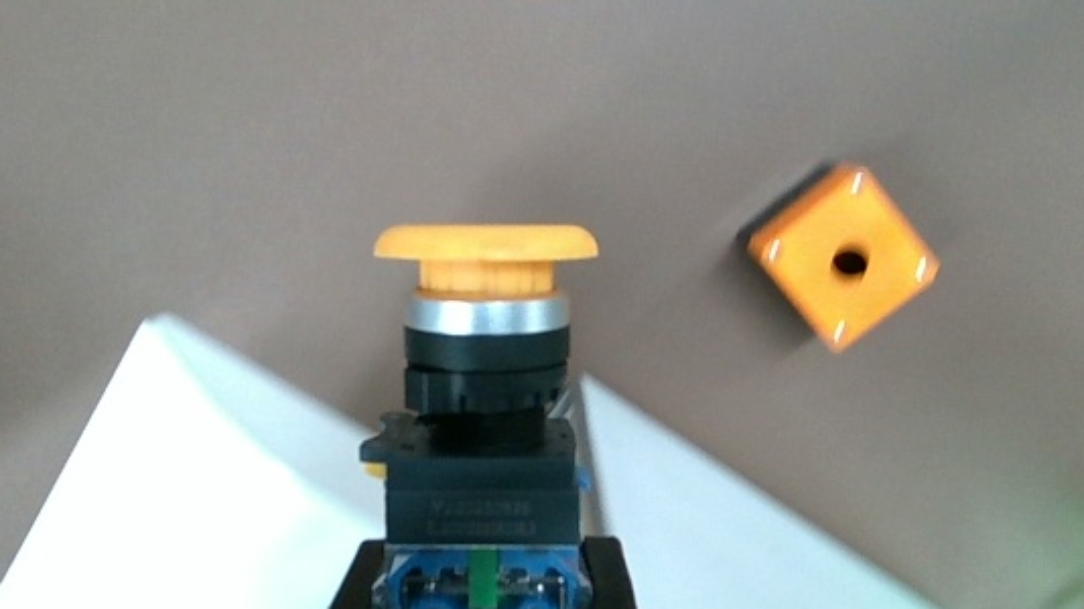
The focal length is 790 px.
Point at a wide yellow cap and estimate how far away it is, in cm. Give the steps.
Pixel: (465, 260)
Edge pixels: (486, 226), (486, 297)
Span in pixels = 297 - 226 = 71 px
Physical span ≈ 1.3 cm
Depth = focal length · physical span / span in pixels = 790 · 1.3 / 71 = 14.5 cm
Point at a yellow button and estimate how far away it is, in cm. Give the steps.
Pixel: (841, 248)
Edge pixels: (796, 197), (890, 314)
Span in pixels = √((890 - 796)² + (314 - 197)²) = 150 px
Physical span ≈ 8.7 cm
Depth = focal length · physical span / span in pixels = 790 · 8.7 / 150 = 45.8 cm
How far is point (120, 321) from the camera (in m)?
0.529
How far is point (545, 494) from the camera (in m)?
0.135
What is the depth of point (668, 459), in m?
0.487
